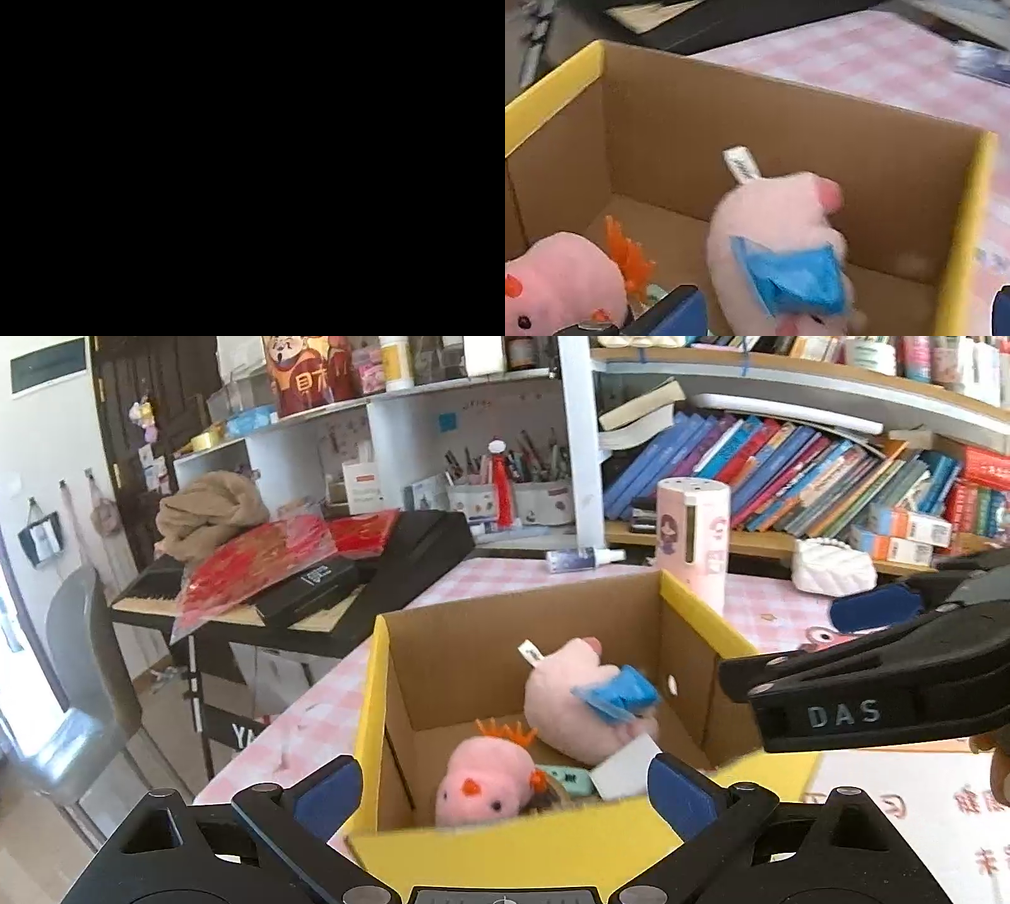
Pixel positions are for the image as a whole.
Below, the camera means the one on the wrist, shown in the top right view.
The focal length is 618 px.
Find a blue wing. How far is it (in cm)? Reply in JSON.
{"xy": [785, 262], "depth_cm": 27.1}
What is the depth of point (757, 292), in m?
0.268
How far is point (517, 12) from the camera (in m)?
2.273
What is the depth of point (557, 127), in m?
0.314
